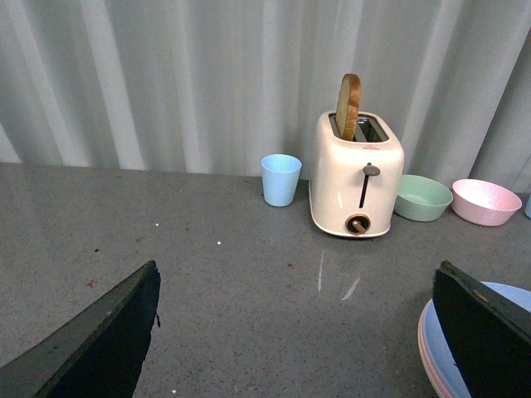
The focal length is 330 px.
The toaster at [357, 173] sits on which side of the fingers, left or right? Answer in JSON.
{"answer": "right"}
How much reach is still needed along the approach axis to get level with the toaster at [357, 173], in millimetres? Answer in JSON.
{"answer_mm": 381}
